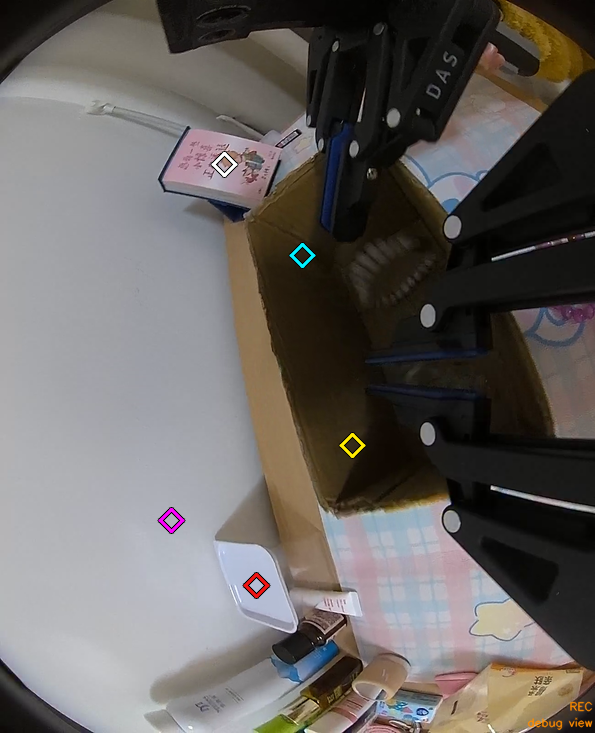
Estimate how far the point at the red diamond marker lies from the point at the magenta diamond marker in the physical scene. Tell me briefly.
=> Around 103mm.
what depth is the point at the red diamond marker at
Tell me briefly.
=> 197mm from the camera.
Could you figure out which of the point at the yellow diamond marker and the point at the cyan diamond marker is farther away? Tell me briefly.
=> The point at the cyan diamond marker, I'd say.
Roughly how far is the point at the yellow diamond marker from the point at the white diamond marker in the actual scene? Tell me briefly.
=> Best guess: 379mm.
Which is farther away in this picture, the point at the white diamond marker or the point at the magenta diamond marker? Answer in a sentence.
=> The point at the white diamond marker is further.
